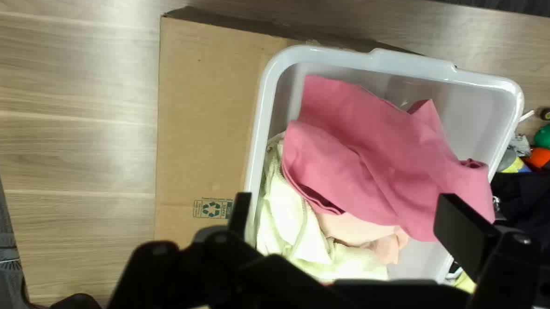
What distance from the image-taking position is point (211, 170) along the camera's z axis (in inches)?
17.21

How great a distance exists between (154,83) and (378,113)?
459 millimetres

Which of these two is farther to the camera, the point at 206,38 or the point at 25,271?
the point at 25,271

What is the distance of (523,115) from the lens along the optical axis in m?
0.766

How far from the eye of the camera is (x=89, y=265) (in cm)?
79.5

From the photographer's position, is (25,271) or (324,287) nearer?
(324,287)

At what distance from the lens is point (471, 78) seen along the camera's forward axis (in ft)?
1.047

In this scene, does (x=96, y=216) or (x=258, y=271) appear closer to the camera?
(x=258, y=271)

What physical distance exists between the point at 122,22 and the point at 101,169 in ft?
0.962

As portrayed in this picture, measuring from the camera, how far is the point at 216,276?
0.366ft

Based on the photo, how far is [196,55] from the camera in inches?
14.78

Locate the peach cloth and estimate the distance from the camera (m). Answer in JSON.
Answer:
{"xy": [346, 228], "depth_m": 0.426}

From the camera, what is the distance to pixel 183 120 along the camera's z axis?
1.327 feet

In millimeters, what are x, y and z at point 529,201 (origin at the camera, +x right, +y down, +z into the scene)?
(560, 104, 742)

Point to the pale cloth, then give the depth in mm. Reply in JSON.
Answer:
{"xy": [287, 220], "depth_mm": 385}

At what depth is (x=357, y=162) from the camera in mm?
345

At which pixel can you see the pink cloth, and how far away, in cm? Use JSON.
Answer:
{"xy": [376, 161], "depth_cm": 34.4}

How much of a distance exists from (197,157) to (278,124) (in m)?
0.110

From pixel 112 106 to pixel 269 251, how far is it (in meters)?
0.437

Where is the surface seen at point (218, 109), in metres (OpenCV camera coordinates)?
(-0.066, -0.054, 0.405)
